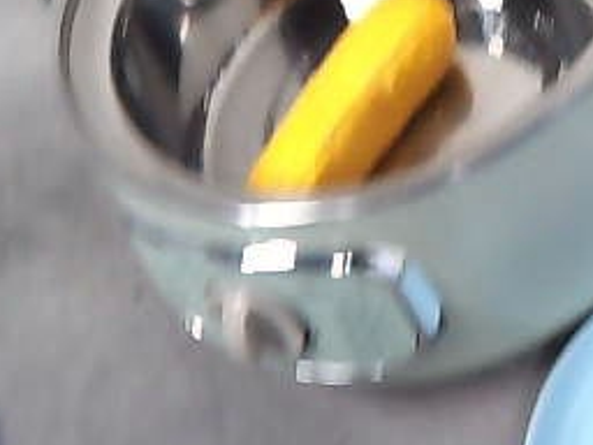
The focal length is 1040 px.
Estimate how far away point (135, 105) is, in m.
0.422
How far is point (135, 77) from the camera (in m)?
0.431
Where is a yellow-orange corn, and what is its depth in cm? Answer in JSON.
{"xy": [360, 93], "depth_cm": 41.4}
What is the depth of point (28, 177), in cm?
55.9
